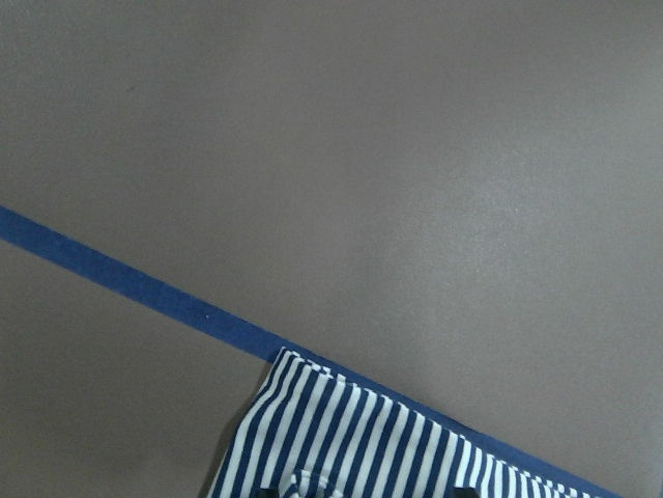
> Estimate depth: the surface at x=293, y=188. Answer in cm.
The camera is 19.2 cm from the surface at x=293, y=188.
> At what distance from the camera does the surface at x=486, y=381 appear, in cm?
Somewhere near 19.0 cm.
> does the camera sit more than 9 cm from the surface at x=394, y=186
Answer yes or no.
yes
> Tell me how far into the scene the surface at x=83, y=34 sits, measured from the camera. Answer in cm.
The surface at x=83, y=34 sits about 18.7 cm away.
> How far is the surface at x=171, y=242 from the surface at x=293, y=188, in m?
approx 0.051 m
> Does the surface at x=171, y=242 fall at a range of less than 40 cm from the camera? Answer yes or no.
yes
